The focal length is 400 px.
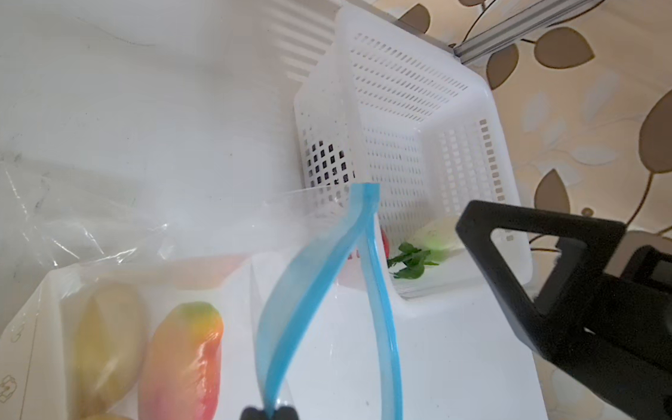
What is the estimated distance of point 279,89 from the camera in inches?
16.90

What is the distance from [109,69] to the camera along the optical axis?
283 mm

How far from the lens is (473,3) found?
0.755 m

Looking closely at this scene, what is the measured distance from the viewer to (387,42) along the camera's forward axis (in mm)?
454

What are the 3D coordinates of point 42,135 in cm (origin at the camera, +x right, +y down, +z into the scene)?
(-19.7, -4.7, 23.8)

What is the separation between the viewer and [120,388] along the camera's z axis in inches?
8.10

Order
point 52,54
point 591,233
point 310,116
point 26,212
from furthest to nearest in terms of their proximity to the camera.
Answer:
point 310,116 > point 52,54 > point 26,212 > point 591,233

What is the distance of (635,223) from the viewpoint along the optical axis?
2.530ft

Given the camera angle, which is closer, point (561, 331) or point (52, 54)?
point (561, 331)

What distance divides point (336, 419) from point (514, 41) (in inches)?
30.89

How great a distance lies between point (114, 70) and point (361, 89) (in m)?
0.311

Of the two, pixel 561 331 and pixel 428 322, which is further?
pixel 428 322

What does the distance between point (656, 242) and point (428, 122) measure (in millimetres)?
434

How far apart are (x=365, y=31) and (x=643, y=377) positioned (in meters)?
0.354

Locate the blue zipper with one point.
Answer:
(301, 297)

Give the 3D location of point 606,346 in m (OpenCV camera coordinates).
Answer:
(0.112, 0.054, 0.193)

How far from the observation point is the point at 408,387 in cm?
49.3

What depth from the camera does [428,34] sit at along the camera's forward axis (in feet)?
2.673
